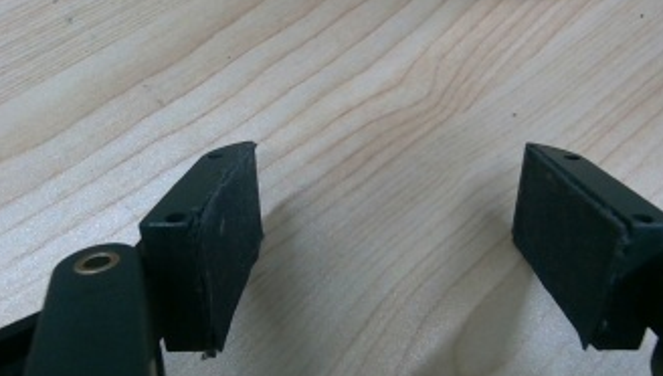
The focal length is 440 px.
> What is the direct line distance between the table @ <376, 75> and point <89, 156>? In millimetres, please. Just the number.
80
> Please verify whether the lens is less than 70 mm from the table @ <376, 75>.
no
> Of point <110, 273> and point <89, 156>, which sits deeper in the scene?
point <89, 156>
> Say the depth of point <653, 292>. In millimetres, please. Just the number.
63
